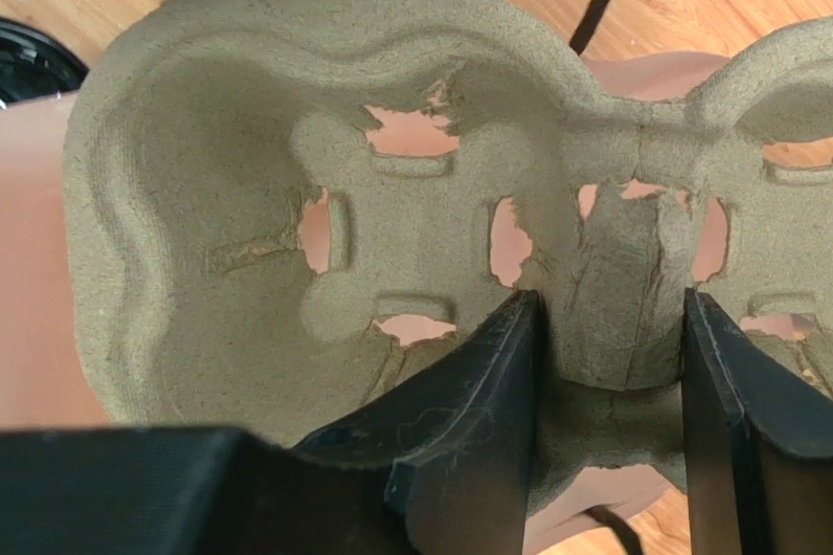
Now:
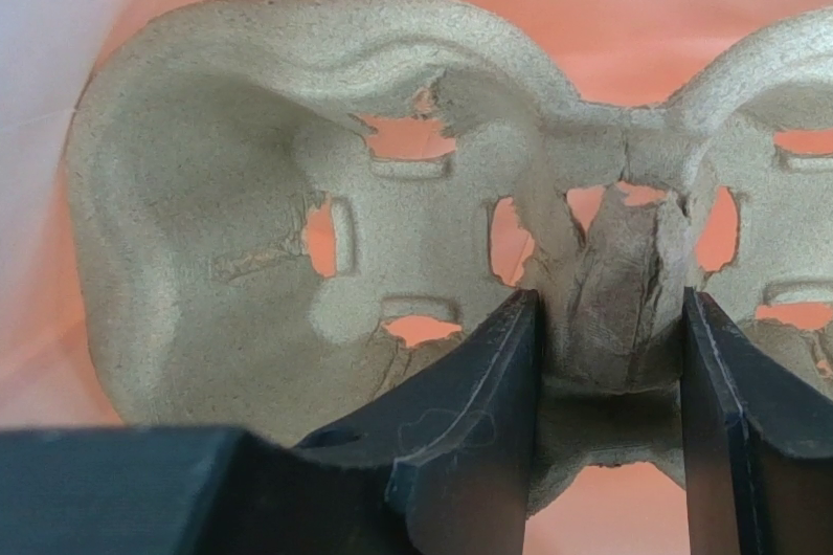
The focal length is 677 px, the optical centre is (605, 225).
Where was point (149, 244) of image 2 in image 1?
moved
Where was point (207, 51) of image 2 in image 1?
moved
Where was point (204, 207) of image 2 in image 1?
moved
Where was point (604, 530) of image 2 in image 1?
out of view
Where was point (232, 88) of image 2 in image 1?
moved
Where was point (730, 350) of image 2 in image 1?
on the gripper
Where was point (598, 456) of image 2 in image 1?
moved
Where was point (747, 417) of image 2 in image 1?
on the gripper
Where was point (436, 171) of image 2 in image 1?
moved
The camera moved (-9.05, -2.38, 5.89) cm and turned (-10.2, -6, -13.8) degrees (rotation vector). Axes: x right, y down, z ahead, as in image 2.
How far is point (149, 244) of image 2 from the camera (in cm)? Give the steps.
Match in image 1: it moved, so can't triangulate
Depth by eye ≈ 12.5 cm
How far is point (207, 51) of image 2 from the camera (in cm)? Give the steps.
Match in image 1: it moved, so can't triangulate
Depth by eye ≈ 11.5 cm
